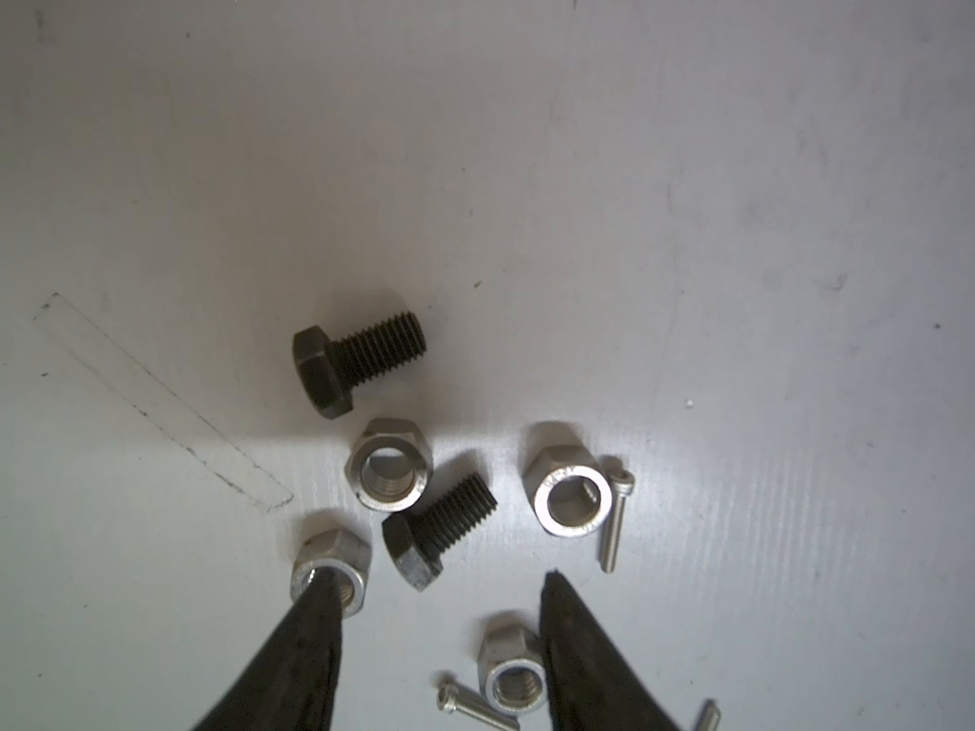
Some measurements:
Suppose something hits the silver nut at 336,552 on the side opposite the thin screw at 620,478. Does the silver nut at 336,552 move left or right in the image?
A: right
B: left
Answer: A
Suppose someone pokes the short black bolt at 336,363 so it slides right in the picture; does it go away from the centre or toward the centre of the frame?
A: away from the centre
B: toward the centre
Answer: B
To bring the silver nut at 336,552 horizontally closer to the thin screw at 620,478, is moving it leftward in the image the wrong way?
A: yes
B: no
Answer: A
